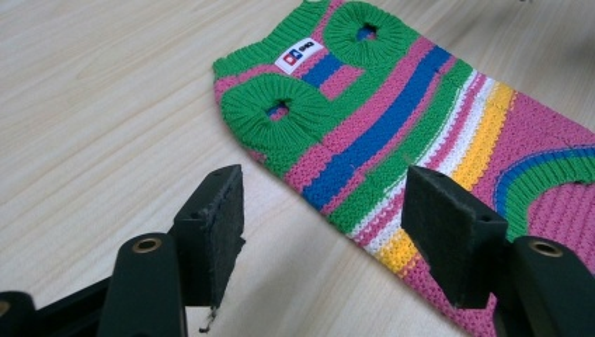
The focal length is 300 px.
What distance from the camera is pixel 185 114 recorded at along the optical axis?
0.188 metres

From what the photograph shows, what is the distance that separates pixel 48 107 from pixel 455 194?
222 millimetres

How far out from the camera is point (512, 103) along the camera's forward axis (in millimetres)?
203

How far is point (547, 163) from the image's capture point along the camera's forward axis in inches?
7.12

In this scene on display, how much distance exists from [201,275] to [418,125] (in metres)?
0.162

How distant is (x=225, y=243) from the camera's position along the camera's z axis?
3.11 inches

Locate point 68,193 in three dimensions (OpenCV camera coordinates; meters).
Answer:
(-0.119, 0.013, 0.158)

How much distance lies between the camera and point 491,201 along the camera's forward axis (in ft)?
0.540

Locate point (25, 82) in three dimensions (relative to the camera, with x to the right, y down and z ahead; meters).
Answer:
(-0.170, -0.054, 0.190)

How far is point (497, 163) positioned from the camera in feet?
0.585

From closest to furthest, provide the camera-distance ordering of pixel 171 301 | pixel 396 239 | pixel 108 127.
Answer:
pixel 171 301
pixel 396 239
pixel 108 127

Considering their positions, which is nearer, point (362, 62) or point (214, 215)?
point (214, 215)

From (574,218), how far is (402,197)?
0.327ft

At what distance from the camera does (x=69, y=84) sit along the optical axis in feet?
0.630

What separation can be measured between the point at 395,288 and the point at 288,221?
0.203ft

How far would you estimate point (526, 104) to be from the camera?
20.3cm

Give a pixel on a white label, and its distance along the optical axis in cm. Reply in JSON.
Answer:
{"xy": [299, 55], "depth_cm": 20.6}

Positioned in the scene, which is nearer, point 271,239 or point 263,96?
point 271,239
